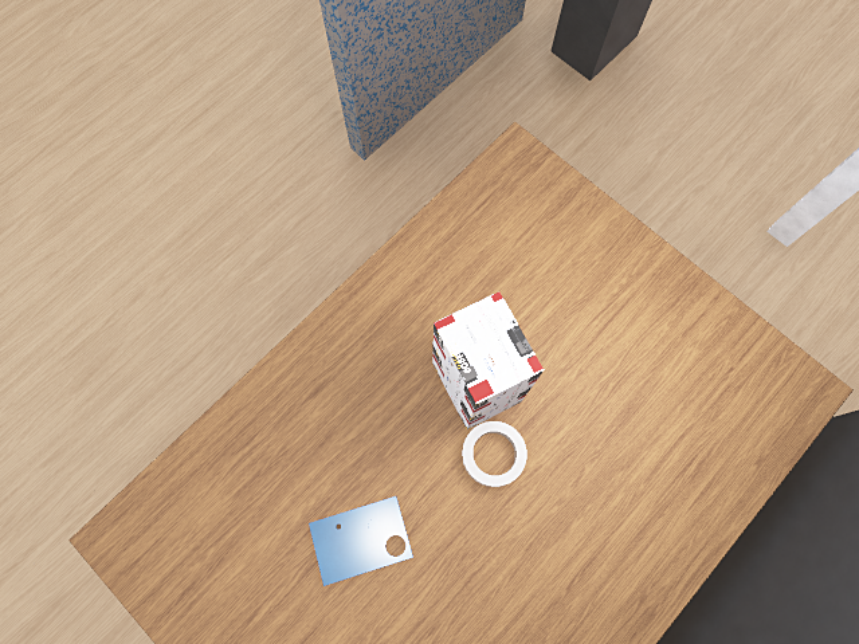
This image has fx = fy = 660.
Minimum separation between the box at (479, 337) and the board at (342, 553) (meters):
0.17m
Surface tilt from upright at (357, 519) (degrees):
90 deg
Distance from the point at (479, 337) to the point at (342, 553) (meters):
0.45m
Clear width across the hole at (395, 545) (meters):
0.03m
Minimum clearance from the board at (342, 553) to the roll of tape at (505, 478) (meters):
0.13m
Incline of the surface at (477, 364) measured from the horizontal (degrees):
0 deg
